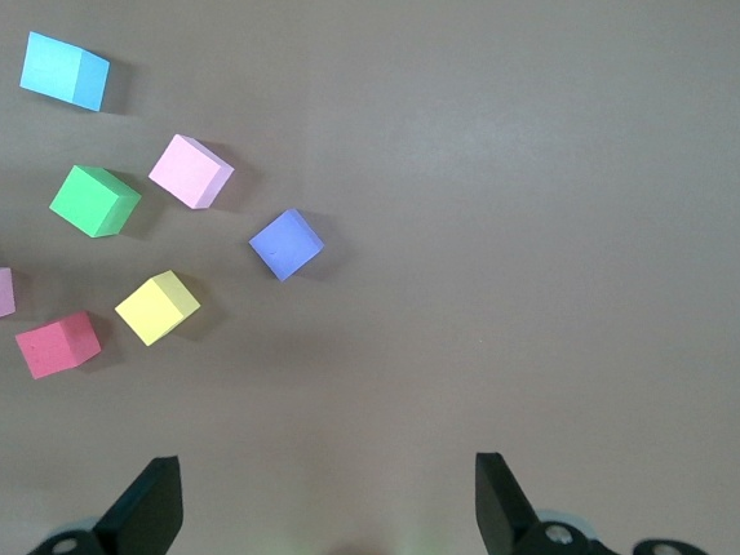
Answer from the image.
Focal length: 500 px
depth to point (43, 225):
62.9 cm
depth to point (509, 131):
60.8 cm
depth to point (723, 342):
65.2 cm
